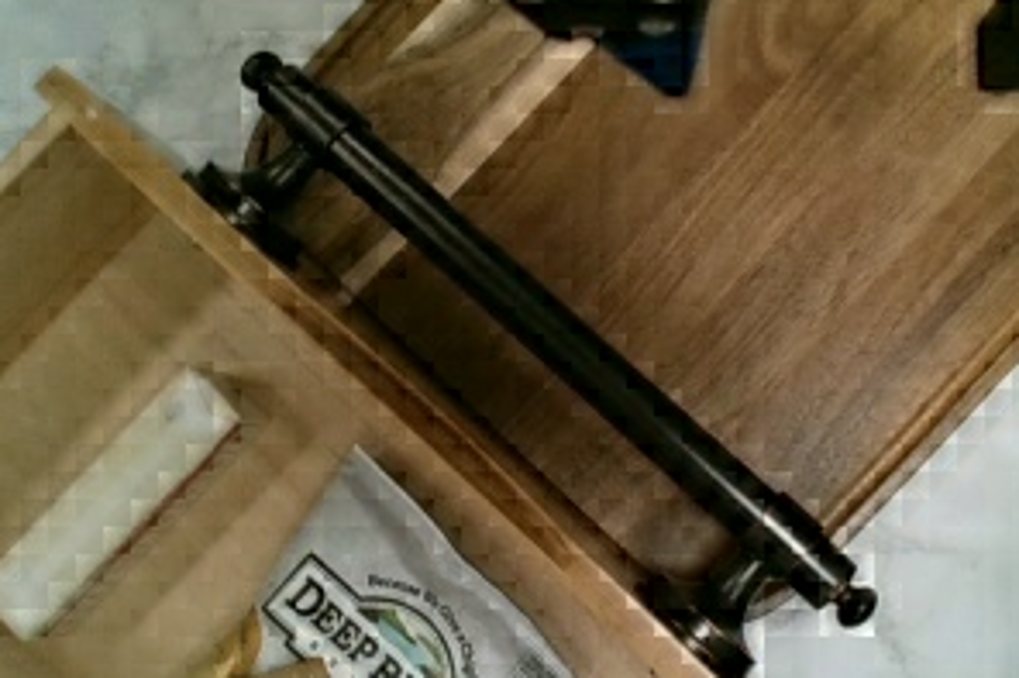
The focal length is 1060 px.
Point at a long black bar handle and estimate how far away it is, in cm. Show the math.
Location: (552, 339)
Edge pixels: (254, 59), (862, 608)
Size in pixels = √((862 - 254)² + (608 - 59)²) = 819 px
Physical size ≈ 29.4 cm
Distance from the camera = focal length × physical size / size in pixels = 1060 × 29.4 / 819 = 38.1 cm
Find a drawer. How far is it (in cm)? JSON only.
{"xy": [87, 466], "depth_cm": 44.0}
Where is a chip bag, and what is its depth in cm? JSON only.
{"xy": [383, 655], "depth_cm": 39.3}
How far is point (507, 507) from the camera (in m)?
0.351
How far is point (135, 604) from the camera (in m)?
0.432
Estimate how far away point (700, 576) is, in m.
0.434
